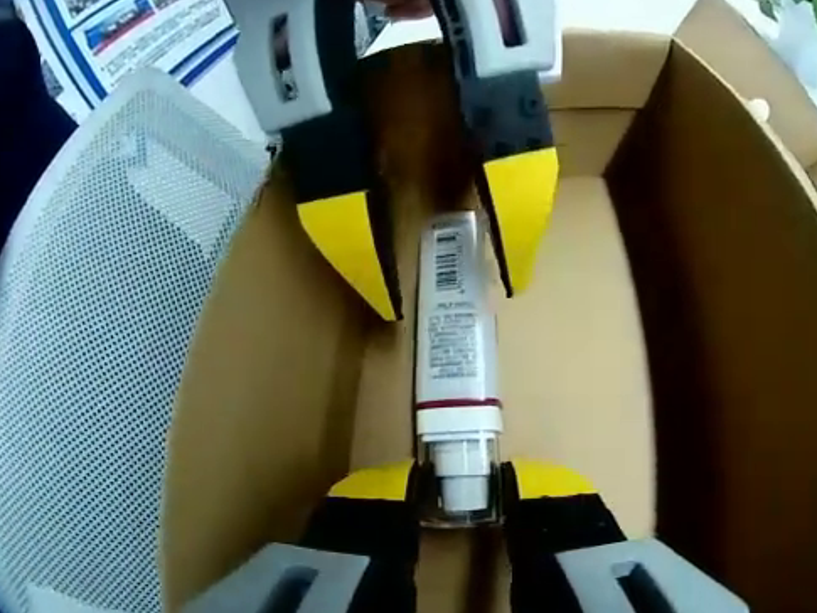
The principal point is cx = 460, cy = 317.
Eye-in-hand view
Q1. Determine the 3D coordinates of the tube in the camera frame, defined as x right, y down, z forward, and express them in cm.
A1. (0.0, 3.5, 11.2)

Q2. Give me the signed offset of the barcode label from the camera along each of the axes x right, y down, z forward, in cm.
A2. (-0.4, -2.5, 14.5)

